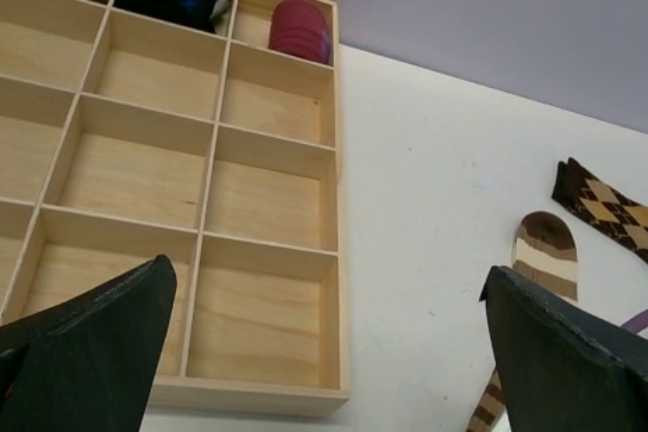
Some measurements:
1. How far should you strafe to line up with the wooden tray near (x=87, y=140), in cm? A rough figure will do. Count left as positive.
22
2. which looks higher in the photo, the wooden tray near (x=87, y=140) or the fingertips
the wooden tray near (x=87, y=140)
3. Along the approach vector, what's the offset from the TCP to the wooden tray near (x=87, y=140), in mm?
254
